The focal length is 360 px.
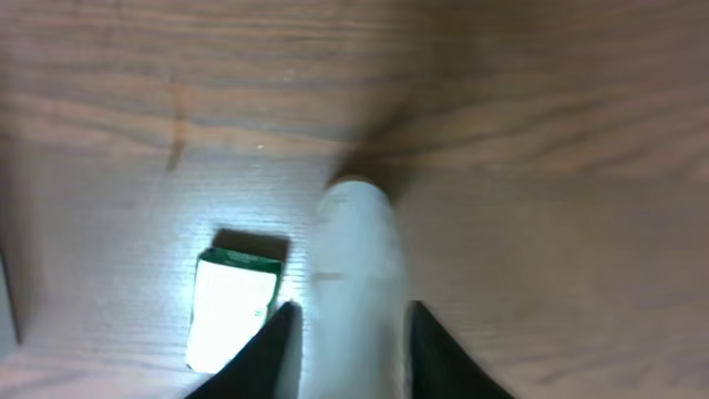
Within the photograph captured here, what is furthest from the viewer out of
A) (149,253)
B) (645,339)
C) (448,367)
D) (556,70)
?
(645,339)

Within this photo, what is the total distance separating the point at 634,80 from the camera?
242mm

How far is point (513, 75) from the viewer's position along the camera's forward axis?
0.783 feet

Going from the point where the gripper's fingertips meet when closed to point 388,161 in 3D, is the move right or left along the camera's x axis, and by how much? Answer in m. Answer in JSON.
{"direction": "right", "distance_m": 0.026}

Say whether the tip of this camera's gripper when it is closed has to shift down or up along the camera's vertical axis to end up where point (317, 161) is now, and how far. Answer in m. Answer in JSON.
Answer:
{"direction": "up", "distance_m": 0.060}

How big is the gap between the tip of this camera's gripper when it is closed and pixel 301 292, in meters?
0.185

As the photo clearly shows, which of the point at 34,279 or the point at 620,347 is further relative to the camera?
the point at 620,347

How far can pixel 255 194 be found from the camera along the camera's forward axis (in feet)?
0.828

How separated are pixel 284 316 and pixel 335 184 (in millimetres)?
174

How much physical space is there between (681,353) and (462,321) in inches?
7.50

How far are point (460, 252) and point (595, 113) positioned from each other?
13.4cm

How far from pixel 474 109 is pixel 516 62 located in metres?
0.040

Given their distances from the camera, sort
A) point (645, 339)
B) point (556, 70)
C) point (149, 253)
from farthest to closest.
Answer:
point (645, 339) > point (149, 253) > point (556, 70)

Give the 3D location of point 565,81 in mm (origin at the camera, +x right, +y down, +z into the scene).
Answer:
(145, -79, 241)

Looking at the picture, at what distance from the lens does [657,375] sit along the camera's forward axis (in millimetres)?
302

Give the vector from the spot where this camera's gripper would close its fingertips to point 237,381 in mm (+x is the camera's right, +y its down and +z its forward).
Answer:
(-18, -6, -38)

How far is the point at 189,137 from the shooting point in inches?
9.50

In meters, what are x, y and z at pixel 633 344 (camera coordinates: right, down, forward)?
(0.233, 0.121, 0.294)

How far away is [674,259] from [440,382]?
0.322 m

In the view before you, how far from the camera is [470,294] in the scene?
0.278 metres

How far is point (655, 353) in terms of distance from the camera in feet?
0.973

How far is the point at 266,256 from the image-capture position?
0.867 ft

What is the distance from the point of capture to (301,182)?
25.1 centimetres

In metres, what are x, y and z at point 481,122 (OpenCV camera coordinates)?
(0.089, -0.052, 0.246)

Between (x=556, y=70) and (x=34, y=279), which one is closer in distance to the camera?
(x=556, y=70)

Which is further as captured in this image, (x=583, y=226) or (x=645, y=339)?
(x=645, y=339)

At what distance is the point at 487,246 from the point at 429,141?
9.2cm
